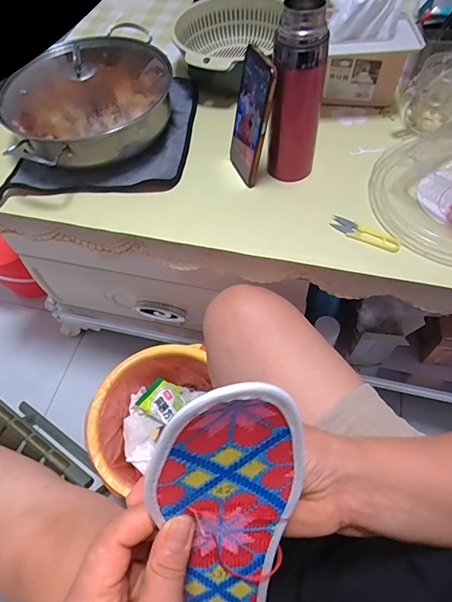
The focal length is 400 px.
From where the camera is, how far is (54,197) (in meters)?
0.597

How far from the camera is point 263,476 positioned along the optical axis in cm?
21.7

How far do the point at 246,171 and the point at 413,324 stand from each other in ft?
1.244

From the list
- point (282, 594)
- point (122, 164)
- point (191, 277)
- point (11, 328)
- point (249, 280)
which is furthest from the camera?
point (11, 328)

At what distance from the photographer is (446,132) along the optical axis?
0.611m

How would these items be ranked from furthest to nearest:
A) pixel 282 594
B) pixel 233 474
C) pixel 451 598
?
pixel 282 594, pixel 451 598, pixel 233 474

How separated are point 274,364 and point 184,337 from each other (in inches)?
17.95

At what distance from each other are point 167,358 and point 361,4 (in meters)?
0.627

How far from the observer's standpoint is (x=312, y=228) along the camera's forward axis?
0.547 meters

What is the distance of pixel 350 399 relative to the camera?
0.444 meters

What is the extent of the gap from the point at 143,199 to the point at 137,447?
1.377 ft

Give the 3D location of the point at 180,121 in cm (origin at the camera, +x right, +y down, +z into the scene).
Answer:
(-7.7, -30.4, 67.0)

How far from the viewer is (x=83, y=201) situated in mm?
592

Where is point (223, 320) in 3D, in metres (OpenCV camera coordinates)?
(-0.004, 0.024, 0.495)

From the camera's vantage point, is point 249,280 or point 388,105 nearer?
point 249,280

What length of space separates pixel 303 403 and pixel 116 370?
1.237 feet

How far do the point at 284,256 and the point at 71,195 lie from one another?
0.336 metres

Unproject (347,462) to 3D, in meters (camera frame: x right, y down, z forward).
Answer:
(0.076, 0.101, 0.247)

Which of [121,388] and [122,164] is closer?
[122,164]

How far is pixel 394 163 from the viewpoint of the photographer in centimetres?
54.8

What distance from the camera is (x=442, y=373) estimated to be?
0.791m

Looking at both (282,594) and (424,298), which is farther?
(424,298)

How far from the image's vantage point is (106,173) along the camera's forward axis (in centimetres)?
62.5
